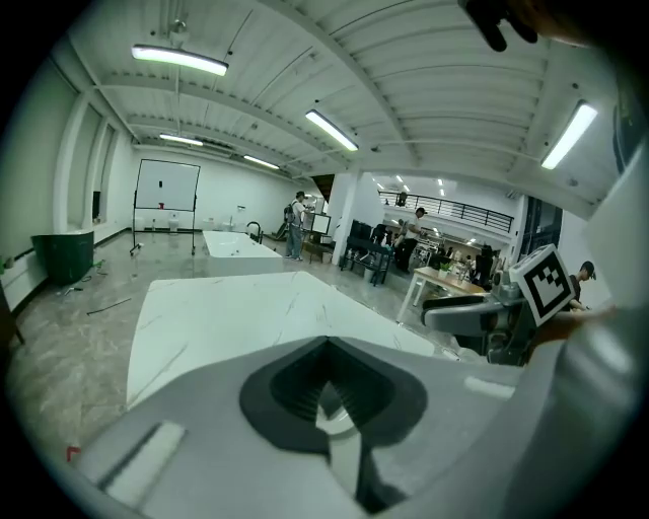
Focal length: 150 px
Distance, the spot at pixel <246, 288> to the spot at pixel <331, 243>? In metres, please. About 4.20 m.
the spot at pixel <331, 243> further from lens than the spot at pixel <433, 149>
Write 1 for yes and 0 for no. 1
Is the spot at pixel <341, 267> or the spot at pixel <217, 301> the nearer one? The spot at pixel <217, 301>.
